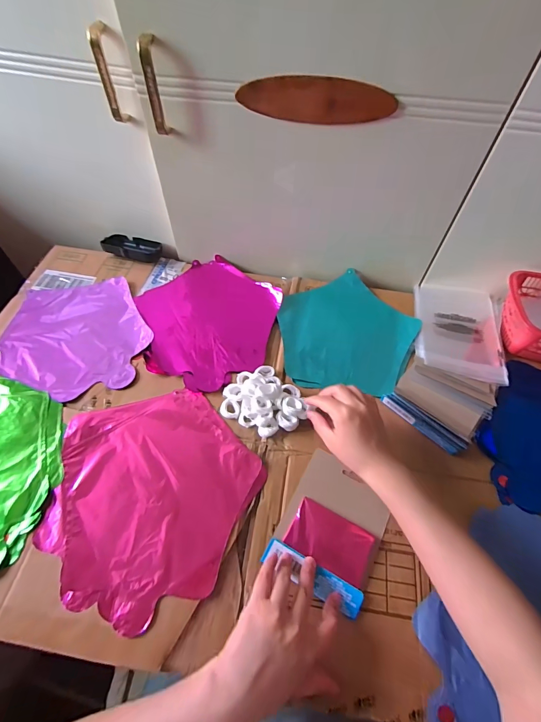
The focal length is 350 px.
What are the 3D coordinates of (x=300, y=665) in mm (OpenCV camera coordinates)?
(27, 274, 317)

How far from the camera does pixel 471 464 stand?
47.8 centimetres

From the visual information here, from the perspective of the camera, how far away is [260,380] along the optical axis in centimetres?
50.8

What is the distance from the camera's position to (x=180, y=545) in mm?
409

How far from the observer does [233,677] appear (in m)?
0.301

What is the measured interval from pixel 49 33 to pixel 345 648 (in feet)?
6.599

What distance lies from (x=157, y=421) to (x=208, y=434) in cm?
7.4

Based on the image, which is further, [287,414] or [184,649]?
[287,414]

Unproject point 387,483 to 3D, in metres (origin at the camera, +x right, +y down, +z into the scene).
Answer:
(0.127, 0.133, 0.381)

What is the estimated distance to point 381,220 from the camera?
2.149ft

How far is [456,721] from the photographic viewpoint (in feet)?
1.125

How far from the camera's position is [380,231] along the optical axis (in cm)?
66.3

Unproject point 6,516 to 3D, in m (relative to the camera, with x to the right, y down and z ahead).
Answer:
(-0.315, 0.186, 0.419)

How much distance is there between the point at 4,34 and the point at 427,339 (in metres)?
1.737

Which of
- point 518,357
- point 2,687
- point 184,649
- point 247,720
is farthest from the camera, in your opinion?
point 2,687

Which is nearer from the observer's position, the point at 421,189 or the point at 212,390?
the point at 212,390

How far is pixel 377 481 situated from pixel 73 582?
349 millimetres

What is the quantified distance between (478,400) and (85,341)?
2.019ft

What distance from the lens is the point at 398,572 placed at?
1.337ft

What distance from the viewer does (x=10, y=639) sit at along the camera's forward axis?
1.172 feet

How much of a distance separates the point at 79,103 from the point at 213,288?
0.958 metres

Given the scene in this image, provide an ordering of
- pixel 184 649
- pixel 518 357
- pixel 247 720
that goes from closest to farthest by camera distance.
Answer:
pixel 247 720 < pixel 184 649 < pixel 518 357

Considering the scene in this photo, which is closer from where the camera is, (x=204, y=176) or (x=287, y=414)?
(x=287, y=414)
